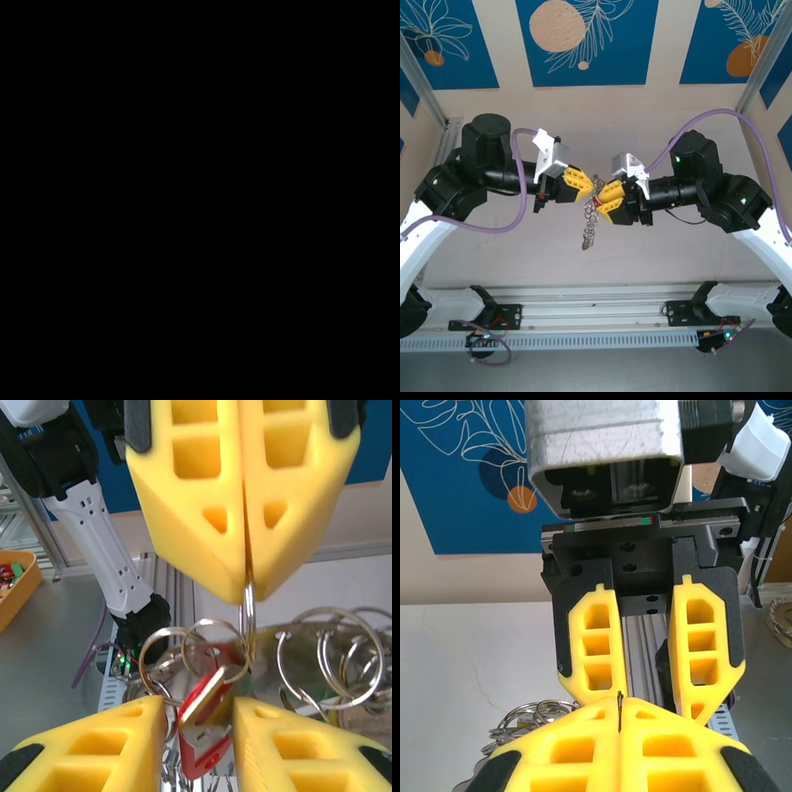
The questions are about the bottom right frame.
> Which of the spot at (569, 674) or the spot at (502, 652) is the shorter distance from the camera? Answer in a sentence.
Measured from the camera, the closer of the spot at (569, 674) and the spot at (502, 652) is the spot at (569, 674).
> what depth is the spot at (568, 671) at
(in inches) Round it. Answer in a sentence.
The camera depth at the spot at (568, 671) is 5 inches.
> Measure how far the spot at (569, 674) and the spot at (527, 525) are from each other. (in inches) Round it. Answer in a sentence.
The 3D distance between the spot at (569, 674) and the spot at (527, 525) comes to 26 inches.
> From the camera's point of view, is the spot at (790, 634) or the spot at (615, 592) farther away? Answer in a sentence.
Of the two, the spot at (615, 592) and the spot at (790, 634), the farther is the spot at (790, 634).
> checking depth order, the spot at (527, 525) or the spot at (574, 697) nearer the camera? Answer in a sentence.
Between the spot at (527, 525) and the spot at (574, 697), the lens is nearest to the spot at (574, 697).
